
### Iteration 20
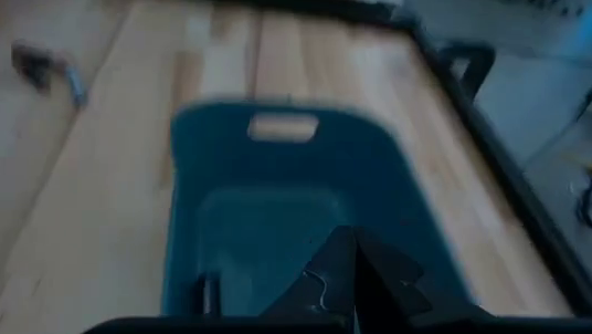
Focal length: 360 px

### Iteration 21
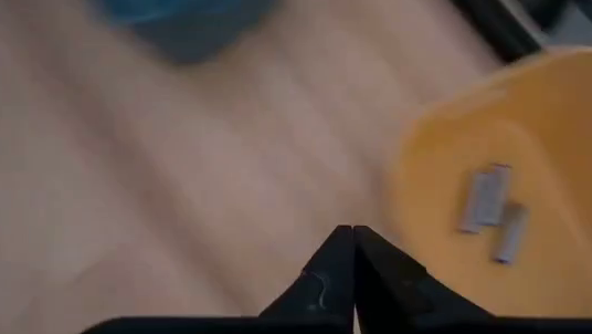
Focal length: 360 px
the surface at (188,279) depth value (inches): 9.3
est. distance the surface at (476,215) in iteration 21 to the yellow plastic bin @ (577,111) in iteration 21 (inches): 3.3
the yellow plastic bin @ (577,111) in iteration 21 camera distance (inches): 7.9
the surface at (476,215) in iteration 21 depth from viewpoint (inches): 9.3
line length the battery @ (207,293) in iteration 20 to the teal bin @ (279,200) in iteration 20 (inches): 3.6
